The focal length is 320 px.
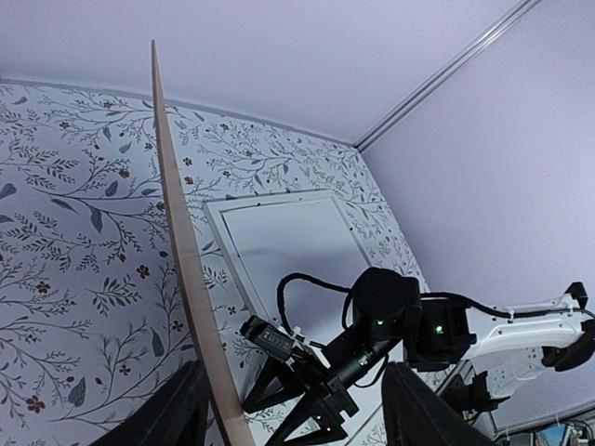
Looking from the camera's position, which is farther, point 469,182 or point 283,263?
point 469,182

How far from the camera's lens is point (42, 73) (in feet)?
1.208

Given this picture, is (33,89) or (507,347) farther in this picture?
(33,89)

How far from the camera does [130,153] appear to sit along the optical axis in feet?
1.410

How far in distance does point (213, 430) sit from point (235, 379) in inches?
2.90

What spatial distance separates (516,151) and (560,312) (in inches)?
21.60

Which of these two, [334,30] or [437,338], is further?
[334,30]

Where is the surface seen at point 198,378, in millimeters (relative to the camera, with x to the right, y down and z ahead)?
(-30, 49, 86)

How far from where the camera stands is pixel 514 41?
648mm

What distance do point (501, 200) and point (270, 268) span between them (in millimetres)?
642

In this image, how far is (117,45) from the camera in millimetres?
404

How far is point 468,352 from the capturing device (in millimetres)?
308

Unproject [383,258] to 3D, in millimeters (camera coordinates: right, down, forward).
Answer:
(210, 95, 727)

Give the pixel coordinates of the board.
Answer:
[186, 260]

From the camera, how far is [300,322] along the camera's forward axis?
474mm

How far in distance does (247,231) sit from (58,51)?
0.437 metres

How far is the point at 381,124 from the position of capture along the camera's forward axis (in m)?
0.945

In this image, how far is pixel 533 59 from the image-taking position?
2.034ft
